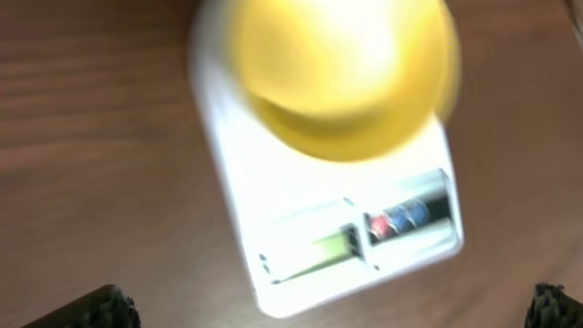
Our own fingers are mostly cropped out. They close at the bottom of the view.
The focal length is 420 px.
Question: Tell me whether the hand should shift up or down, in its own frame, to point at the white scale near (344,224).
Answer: down

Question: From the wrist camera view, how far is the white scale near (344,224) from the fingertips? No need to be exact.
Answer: 7 inches

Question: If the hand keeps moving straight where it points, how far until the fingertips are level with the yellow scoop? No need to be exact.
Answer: 7 inches

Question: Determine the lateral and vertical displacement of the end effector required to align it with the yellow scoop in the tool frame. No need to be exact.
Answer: 0 inches right / 1 inch up

